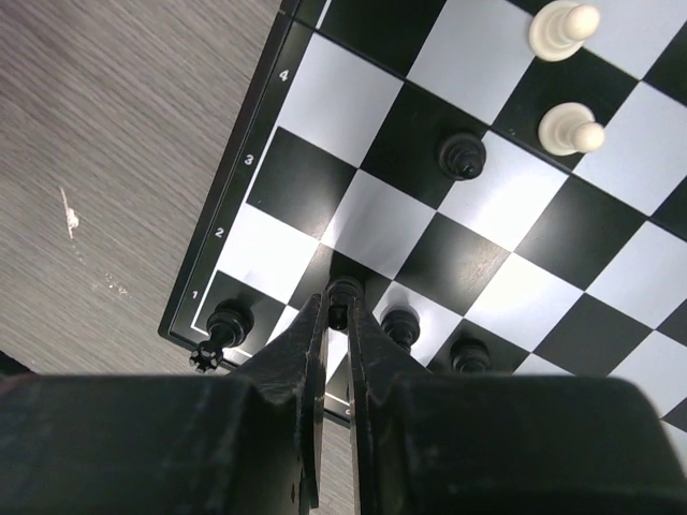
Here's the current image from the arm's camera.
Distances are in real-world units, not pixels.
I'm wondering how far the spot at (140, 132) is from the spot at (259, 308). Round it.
9 cm
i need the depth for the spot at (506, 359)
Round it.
17 cm
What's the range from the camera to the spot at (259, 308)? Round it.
17 cm
